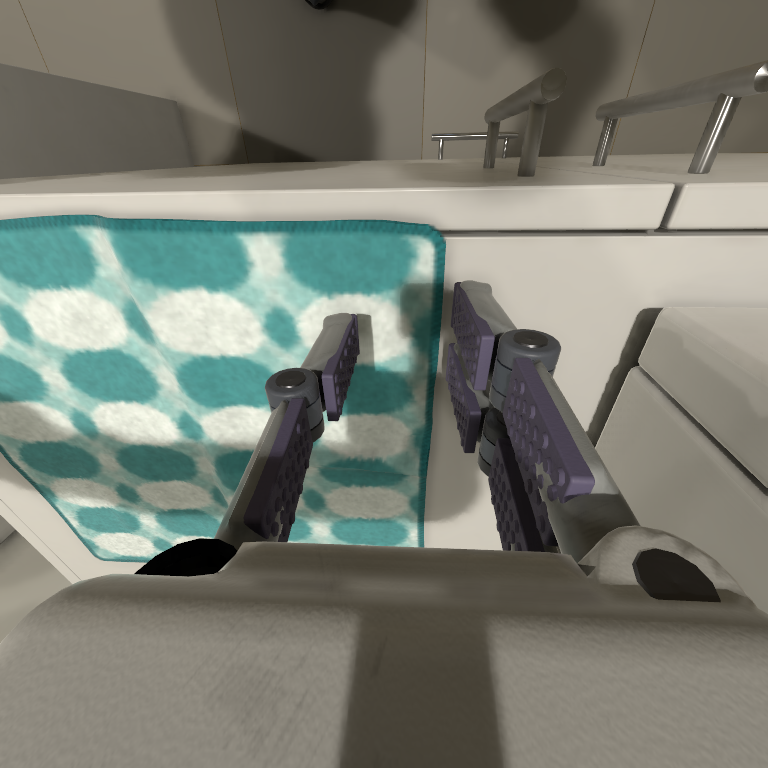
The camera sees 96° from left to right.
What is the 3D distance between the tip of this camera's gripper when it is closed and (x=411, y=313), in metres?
0.06

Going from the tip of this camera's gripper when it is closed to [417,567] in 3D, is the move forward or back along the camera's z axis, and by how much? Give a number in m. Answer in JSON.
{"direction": "back", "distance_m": 0.088}

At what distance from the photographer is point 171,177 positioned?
27.7 cm

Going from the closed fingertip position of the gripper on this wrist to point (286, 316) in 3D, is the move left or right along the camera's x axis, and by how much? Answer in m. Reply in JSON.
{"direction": "left", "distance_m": 0.060}

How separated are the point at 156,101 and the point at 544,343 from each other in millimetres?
1080

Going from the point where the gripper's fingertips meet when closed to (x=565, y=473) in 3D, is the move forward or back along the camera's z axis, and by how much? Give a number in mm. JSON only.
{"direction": "back", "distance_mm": 76}

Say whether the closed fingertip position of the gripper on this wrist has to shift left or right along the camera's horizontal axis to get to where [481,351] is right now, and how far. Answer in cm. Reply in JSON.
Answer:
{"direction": "right", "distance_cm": 1.9}

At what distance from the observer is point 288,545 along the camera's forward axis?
0.04 metres

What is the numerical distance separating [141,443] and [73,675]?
270mm

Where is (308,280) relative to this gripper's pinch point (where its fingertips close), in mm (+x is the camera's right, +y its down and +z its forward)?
(-46, -41, 44)

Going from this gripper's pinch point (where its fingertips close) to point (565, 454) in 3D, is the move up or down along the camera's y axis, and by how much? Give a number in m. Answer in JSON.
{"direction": "down", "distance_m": 0.023}

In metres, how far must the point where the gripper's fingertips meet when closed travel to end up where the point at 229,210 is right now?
0.11

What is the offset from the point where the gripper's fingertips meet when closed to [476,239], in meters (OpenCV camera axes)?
(0.035, -0.056, 0.029)

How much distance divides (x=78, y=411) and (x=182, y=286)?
142 mm

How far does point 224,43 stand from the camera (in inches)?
30.32

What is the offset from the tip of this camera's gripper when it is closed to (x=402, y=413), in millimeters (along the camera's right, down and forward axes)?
(4, 29, 82)

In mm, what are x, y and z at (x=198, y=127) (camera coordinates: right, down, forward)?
(-466, -644, 862)

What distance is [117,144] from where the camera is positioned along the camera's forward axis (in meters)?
0.68

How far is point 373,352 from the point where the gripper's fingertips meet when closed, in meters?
0.07

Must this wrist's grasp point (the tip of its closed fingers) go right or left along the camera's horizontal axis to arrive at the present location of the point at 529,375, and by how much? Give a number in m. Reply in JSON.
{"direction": "right", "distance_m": 0.025}
